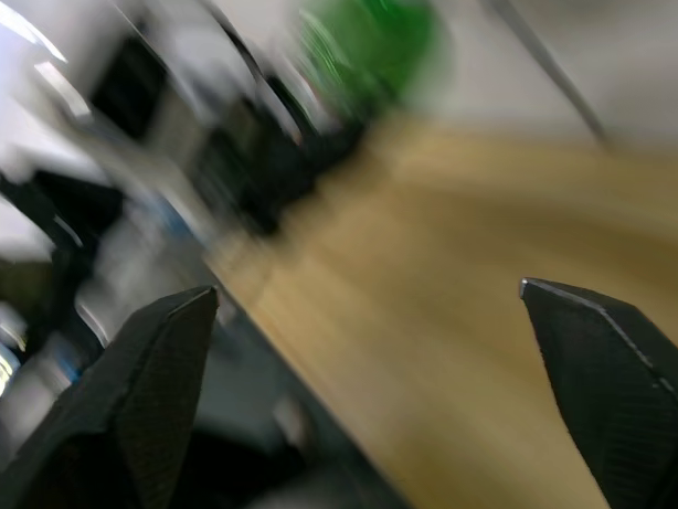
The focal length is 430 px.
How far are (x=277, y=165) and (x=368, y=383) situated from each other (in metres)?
0.25

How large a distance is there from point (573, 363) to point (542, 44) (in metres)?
0.25

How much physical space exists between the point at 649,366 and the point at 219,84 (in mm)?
168

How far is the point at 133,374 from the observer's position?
0.06 m

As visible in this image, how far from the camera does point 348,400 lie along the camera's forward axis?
38.9 centimetres

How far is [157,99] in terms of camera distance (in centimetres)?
16.3

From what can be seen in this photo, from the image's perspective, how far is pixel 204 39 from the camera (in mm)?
173

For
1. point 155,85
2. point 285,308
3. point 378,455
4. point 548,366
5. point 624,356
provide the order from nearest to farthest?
1. point 624,356
2. point 548,366
3. point 155,85
4. point 378,455
5. point 285,308

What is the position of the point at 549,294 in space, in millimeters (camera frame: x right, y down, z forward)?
(45, 9, 92)

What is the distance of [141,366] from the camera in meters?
0.07

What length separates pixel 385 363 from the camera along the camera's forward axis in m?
0.38

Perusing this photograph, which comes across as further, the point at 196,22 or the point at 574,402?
the point at 196,22

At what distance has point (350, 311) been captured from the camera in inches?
17.39

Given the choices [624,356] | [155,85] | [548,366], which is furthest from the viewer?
[155,85]

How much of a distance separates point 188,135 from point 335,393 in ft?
0.97

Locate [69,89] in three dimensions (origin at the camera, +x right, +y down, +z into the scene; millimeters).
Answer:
(-95, -58, 148)

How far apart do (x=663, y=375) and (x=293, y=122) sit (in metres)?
0.16

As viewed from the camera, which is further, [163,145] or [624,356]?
[163,145]

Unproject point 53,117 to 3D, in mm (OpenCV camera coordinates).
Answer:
(-102, -49, 152)

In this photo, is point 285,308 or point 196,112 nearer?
point 196,112

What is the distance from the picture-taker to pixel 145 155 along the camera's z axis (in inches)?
6.72

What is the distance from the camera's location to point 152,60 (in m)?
0.16
